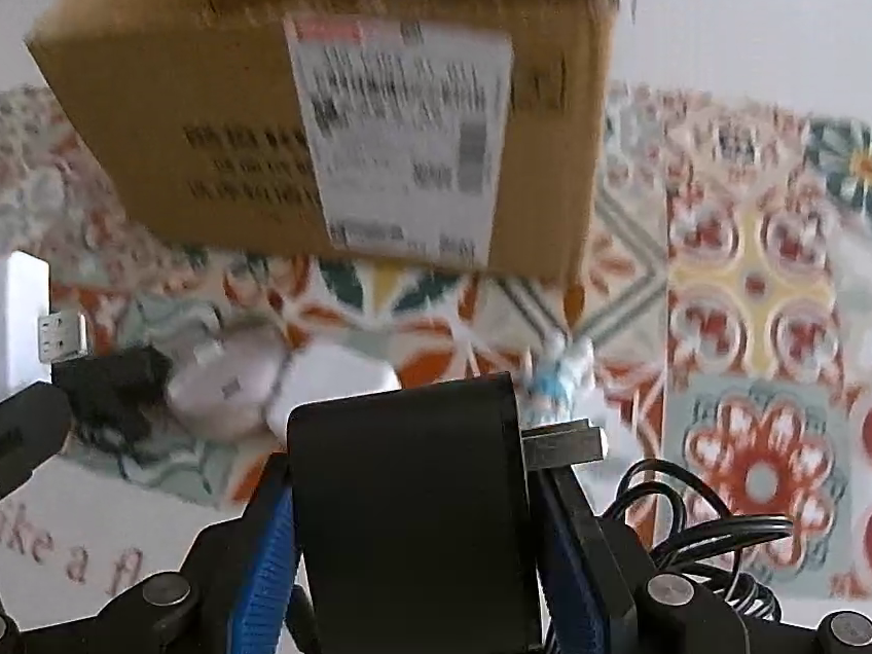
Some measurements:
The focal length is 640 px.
From this photo, how wide is the white shipping label at (403,107)? [mm]
77 millimeters
What is the distance between the camera and the cardboard box at (346,56)? [mm]
206 millimeters
How far does the camera sit from the white shipping label at (403,107)? [mm]
222 millimeters
